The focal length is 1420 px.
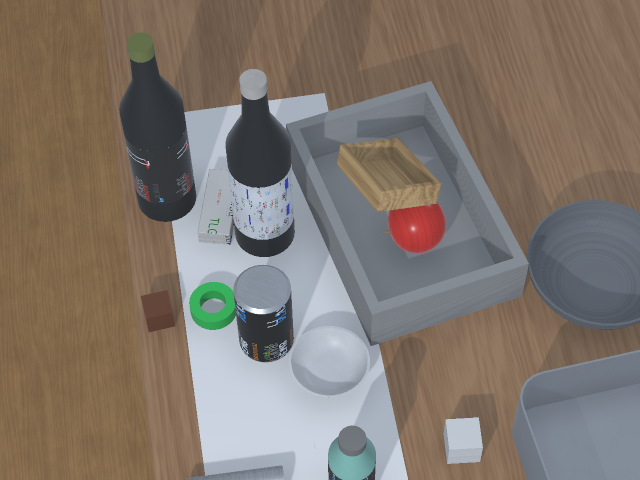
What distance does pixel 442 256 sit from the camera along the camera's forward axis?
178.4cm

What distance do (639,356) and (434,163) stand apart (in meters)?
0.398

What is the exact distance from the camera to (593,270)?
1770 mm

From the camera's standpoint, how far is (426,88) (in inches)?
72.46

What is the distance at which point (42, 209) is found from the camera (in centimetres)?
287.3

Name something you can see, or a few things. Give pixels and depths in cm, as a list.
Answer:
- bottle [156,137]: 167.5 cm
- can [264,313]: 160.7 cm

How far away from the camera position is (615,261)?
5.826 feet

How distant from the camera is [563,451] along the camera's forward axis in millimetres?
1636

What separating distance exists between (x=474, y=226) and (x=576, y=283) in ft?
0.486

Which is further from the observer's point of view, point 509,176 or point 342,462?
point 509,176

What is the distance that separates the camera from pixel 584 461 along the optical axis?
1629 mm

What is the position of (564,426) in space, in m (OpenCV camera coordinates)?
(0.284, 0.217, 1.654)

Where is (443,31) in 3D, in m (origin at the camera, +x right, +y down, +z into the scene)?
(0.173, -0.292, 1.995)

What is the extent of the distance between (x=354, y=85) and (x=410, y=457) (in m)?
0.556

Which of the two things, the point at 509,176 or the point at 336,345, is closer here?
the point at 336,345

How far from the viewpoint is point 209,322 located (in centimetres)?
171.7

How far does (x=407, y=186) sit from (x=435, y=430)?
29.1 cm

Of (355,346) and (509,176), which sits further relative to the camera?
(509,176)
